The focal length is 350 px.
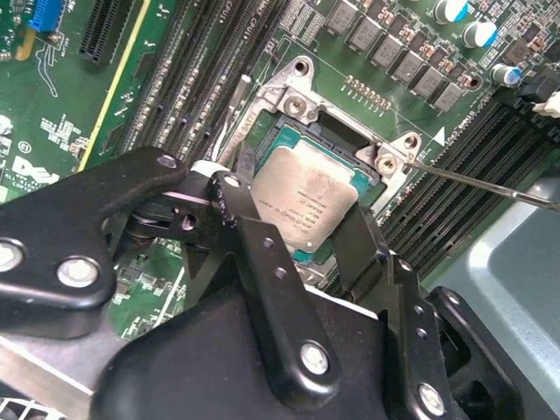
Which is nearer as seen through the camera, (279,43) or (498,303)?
(279,43)

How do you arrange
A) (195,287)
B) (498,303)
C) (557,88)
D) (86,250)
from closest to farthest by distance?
(86,250), (195,287), (557,88), (498,303)

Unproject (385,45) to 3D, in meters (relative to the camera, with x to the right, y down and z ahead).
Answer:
(0.039, -0.059, 0.126)

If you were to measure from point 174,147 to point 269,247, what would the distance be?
82 millimetres

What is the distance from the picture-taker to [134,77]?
11.7 cm

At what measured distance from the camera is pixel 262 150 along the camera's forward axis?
5.76 inches

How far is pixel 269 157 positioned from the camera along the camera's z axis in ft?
0.473

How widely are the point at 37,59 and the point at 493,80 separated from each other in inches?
7.07

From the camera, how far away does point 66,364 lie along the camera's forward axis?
5.4 centimetres

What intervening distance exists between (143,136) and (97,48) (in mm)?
36

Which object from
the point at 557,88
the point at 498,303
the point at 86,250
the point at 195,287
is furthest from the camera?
the point at 498,303

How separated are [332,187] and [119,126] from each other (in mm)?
89

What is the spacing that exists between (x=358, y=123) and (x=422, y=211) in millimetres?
55

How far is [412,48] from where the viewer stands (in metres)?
0.131

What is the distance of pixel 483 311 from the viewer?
0.155 m

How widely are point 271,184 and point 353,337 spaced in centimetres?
8.2

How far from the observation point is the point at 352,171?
0.149 m

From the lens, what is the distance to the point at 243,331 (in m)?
0.068

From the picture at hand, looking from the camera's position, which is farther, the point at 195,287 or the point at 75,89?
the point at 75,89

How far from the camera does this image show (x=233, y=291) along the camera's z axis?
76 mm

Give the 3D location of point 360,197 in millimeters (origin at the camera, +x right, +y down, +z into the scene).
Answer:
(37, -5, 156)

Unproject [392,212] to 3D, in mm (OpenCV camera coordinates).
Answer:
(54, 2, 165)

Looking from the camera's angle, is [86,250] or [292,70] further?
[292,70]
